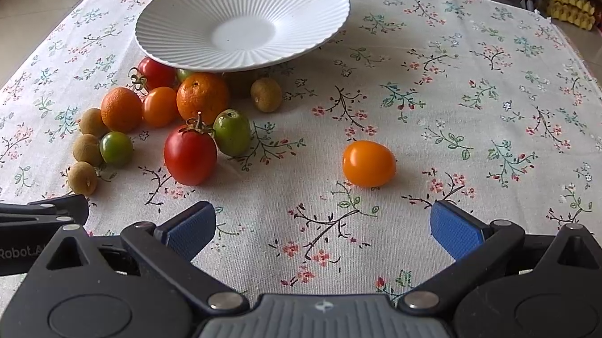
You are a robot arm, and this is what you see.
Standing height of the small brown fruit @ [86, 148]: 2 cm
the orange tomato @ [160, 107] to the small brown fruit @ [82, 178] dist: 8 cm
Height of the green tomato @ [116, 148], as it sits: 2 cm
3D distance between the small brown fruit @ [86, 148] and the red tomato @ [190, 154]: 10 cm
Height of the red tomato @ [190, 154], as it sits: 3 cm
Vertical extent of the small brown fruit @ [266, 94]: 2 cm
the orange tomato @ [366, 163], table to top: 2 cm
